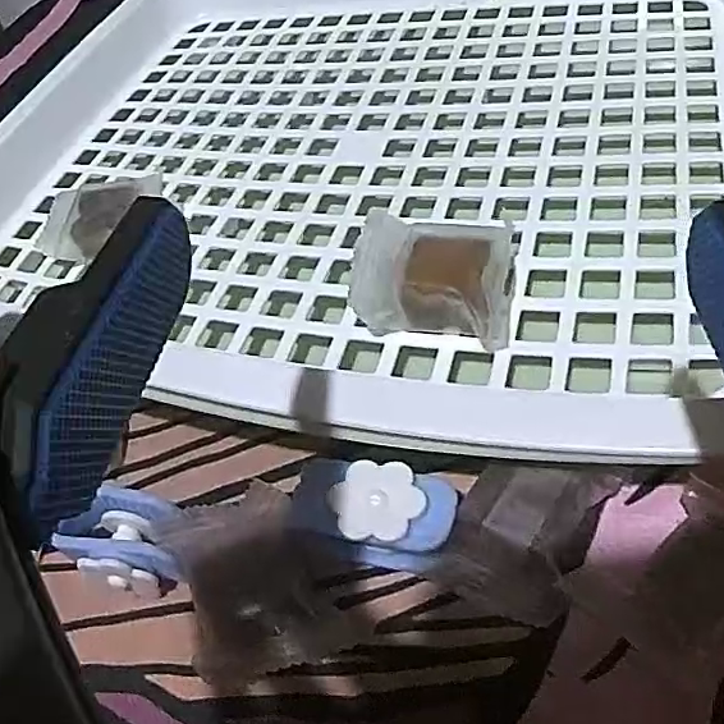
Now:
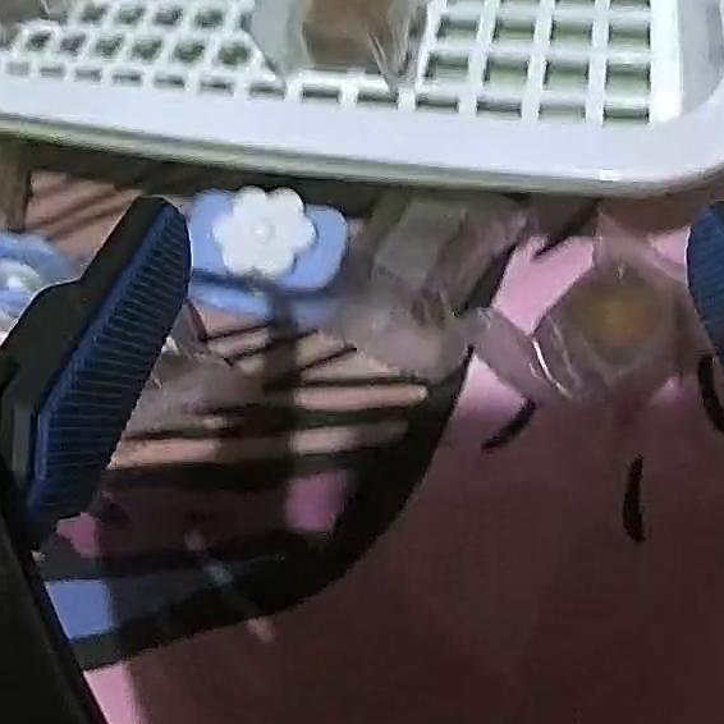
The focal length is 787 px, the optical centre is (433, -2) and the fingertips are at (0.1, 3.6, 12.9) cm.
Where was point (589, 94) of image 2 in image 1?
[674, 346]
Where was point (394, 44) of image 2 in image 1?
[488, 307]
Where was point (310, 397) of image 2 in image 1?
[421, 637]
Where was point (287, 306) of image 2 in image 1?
[398, 560]
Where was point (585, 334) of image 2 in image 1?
[678, 586]
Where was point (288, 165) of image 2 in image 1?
[395, 442]
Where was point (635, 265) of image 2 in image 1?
out of view
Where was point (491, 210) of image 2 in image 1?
[590, 474]
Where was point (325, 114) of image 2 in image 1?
[427, 387]
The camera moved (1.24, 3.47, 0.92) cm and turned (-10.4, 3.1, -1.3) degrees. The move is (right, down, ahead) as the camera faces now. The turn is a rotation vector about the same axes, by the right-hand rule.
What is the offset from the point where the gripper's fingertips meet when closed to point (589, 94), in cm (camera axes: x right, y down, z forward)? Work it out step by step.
In image 1: (674, 346)
Lens distortion: too large to triangulate
Depth by eye ≈ 19.4 cm
Right of the camera = (x - centre x) * depth / focal length = (589 - 433) * 19.4 / 787 = 3.8 cm
Down from the camera = (y - centre y) * depth / focal length = (94 - (-2)) * 19.4 / 787 = 2.4 cm
From the fingertips = (right, down, depth) - fingertips = (3.8, 2.4, 19.4) - (0.1, 3.6, 12.9) = (3.7, -1.2, 6.5) cm
Would the fingertips close on that exact spot? no
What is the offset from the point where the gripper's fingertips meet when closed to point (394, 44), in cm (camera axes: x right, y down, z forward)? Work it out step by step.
In image 1: (488, 307)
Lens distortion: too large to triangulate
Depth by eye ≈ 20.5 cm
Right of the camera = (x - centre x) * depth / focal length = (394 - 433) * 20.5 / 787 = -1.0 cm
Down from the camera = (y - centre y) * depth / focal length = (44 - (-2)) * 20.5 / 787 = 1.2 cm
From the fingertips = (right, down, depth) - fingertips = (-1.0, 1.2, 20.5) - (0.1, 3.6, 12.9) = (-1.1, -2.4, 7.6) cm
Would the fingertips close on that exact spot? no
